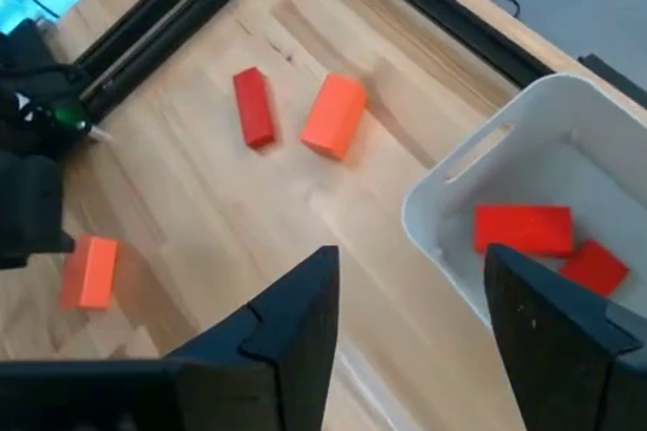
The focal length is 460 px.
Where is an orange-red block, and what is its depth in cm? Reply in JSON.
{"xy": [530, 227], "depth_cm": 29.6}
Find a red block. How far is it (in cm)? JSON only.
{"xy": [594, 269], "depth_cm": 29.1}
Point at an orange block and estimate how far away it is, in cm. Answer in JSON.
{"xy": [338, 109], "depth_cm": 37.3}
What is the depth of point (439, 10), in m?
0.393
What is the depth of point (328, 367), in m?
0.091
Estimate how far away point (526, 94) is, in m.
0.275
